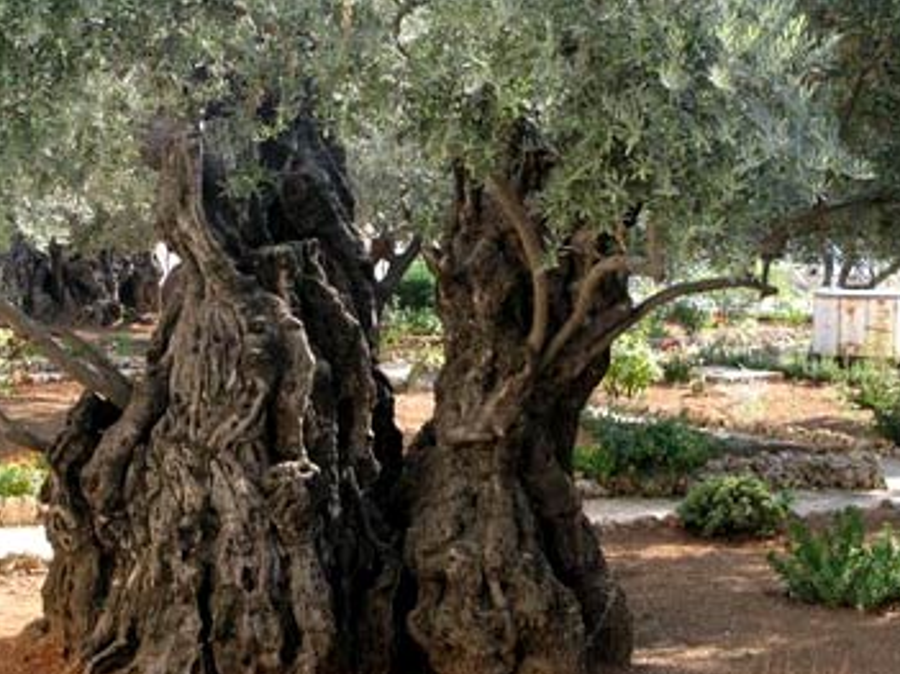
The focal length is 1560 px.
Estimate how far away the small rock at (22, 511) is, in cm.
1181.2
